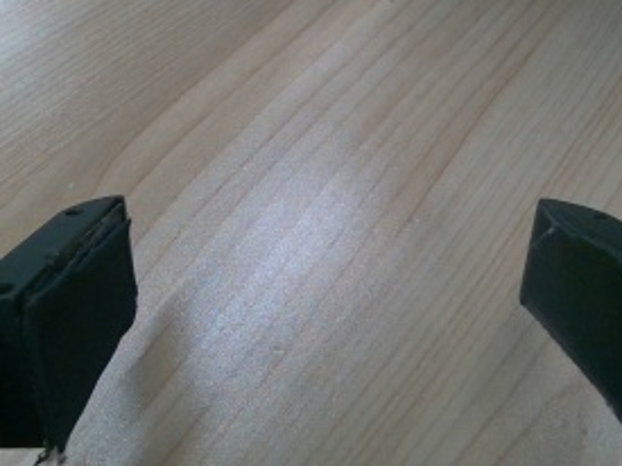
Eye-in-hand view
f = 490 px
<question>Depth check: which is nearer the camera, point (611, 304) or point (494, 270)?</question>
<answer>Point (611, 304).</answer>
<question>Judge whether point (324, 23) lies more than 3 inches away from the camera.</question>
<answer>Yes.</answer>
<question>Which of the two, point (211, 123) or point (498, 372), is further from the camera?</question>
<answer>Point (211, 123).</answer>
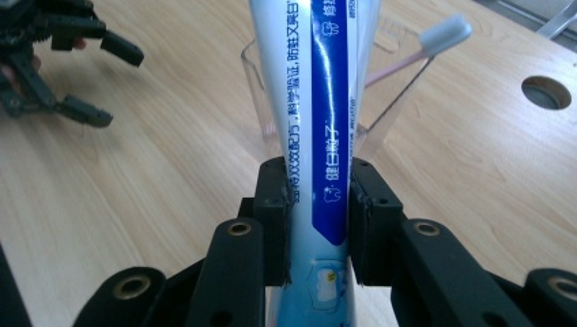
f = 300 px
<question>Depth check: which is nearer the camera, point (98, 85) or point (342, 305)?</question>
<answer>Point (342, 305).</answer>
<question>Judge whether point (203, 130) lies more than 9 inches away from the camera.</question>
<answer>Yes.</answer>
<question>Which of the two, point (114, 51) or point (138, 252), is further from the camera?</question>
<answer>Point (114, 51).</answer>
